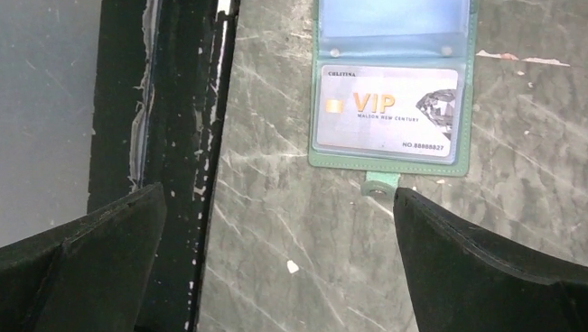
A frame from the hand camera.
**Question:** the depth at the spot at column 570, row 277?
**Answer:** 6.6 centimetres

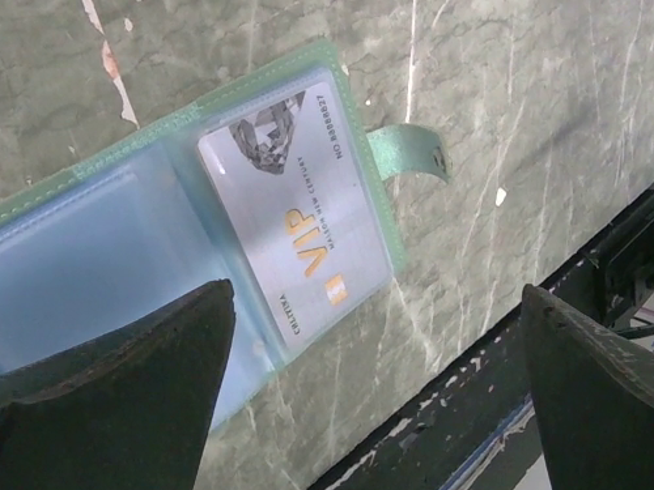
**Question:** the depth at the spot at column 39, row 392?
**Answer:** 8.3 centimetres

